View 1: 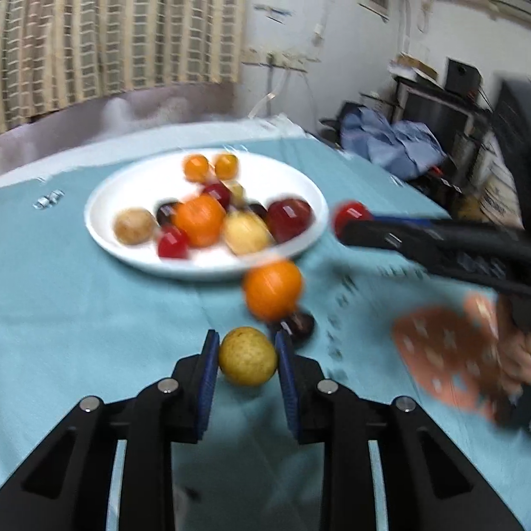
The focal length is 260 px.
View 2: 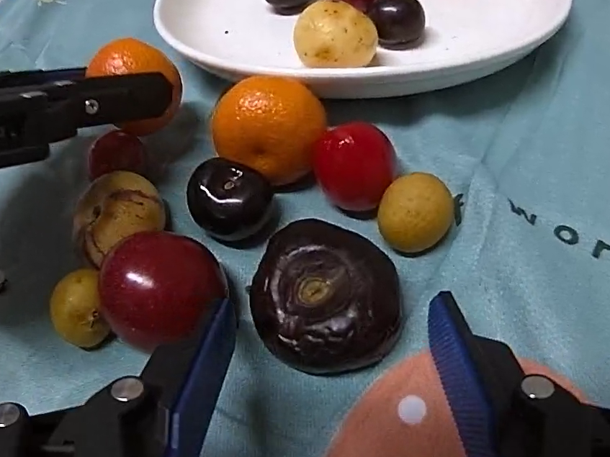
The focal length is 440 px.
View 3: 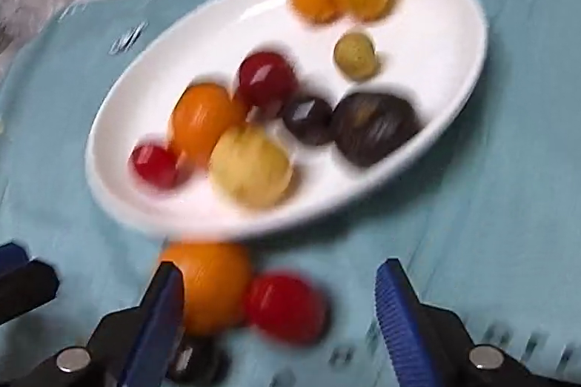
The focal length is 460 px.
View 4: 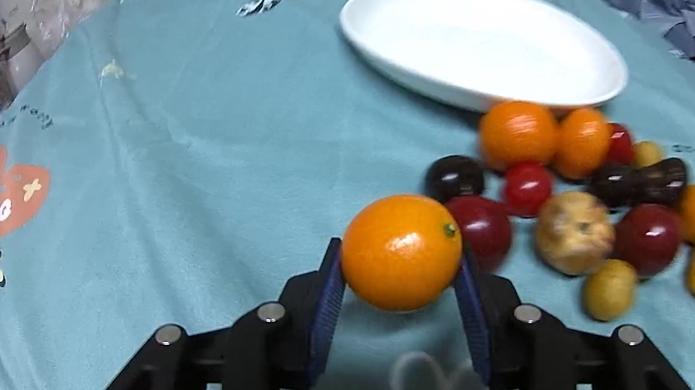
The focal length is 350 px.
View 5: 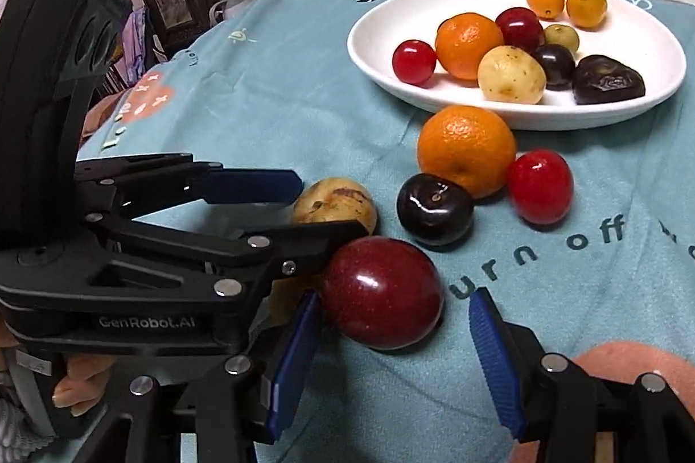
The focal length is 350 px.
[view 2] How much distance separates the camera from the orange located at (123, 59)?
0.162 meters

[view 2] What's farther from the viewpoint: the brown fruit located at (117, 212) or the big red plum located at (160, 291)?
the brown fruit

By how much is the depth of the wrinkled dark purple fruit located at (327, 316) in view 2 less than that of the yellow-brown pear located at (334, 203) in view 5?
0.026 meters

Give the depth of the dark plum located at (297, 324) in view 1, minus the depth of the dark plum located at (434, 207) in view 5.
0.023 meters

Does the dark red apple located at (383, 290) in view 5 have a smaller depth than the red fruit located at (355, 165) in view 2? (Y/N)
Y

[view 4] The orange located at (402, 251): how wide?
0.037 meters

